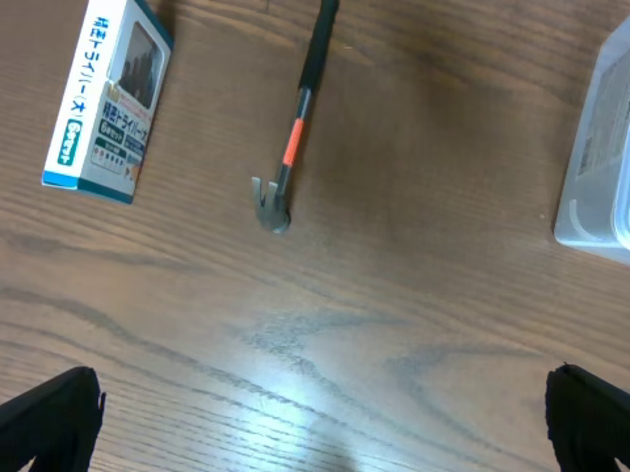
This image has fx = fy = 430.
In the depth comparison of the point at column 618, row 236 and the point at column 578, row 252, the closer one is the point at column 618, row 236.
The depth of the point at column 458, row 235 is 12.1 inches.
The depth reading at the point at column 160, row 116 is 13.0 inches.
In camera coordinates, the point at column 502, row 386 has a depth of 11.7 inches.
